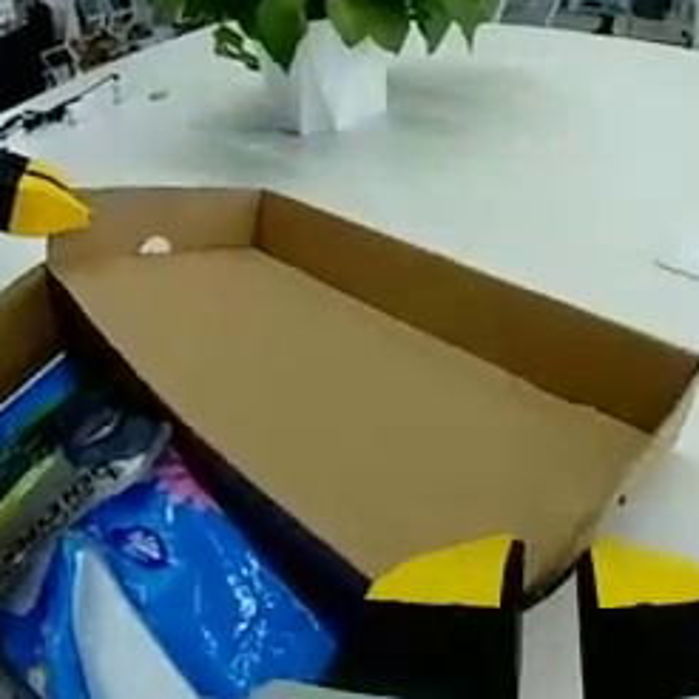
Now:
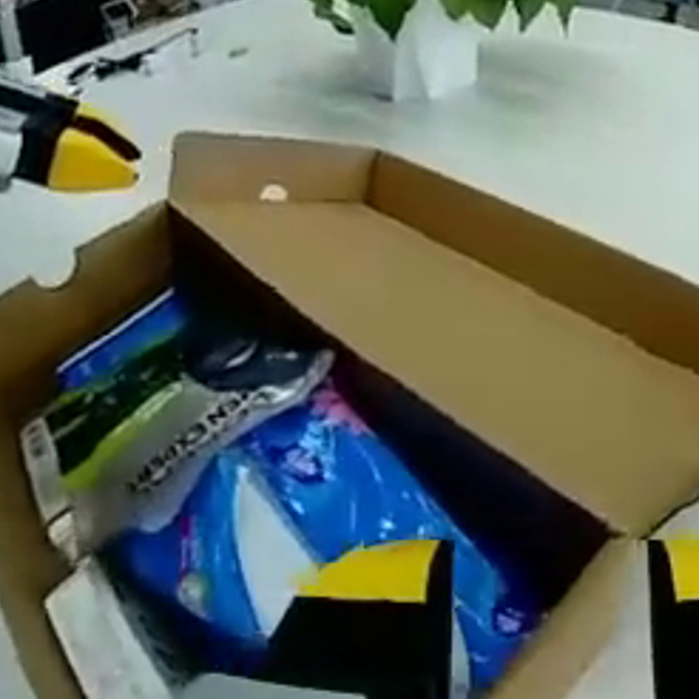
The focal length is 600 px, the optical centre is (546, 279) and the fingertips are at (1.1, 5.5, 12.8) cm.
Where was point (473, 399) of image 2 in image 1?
[340, 457]
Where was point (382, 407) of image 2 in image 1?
[221, 482]
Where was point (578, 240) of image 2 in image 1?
[470, 275]
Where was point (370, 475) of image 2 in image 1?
[215, 555]
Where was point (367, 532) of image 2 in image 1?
[213, 614]
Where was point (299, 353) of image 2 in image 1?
[150, 425]
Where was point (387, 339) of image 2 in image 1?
[250, 400]
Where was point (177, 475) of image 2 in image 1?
[35, 557]
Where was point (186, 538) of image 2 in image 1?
[44, 623]
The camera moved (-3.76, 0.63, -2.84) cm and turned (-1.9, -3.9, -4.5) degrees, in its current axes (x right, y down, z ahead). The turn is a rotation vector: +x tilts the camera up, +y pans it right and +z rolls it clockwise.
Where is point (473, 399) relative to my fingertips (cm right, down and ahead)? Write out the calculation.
Same point in image 1: (340, 457)
Lens distortion: too large to triangulate
Estimated depth ≈ 19.0 cm
Right of the camera = (x − centre x) × depth ÷ focal length = (473 − 546) × 19.0 ÷ 600 = -2.3 cm
Down from the camera = (y − centre y) × depth ÷ focal length = (399 − 279) × 19.0 ÷ 600 = 3.8 cm
Offset = (right, down, depth) − fingertips = (-2.3, 3.8, 19.0) − (1.1, 5.5, 12.8) = (-3.4, -1.7, 6.2) cm
Would the fingertips close on that exact spot? no
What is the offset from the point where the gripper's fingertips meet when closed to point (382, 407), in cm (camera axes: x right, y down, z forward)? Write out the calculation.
Same point in image 1: (221, 482)
Lens distortion: too large to triangulate
Estimated depth ≈ 19.6 cm
Right of the camera ≈ -5.6 cm
Down from the camera ≈ 4.4 cm
Offset = (right, down, depth) − fingertips = (-5.6, 4.4, 19.6) − (1.1, 5.5, 12.8) = (-6.7, -1.1, 6.8) cm
Would the fingertips close on that exact spot? no
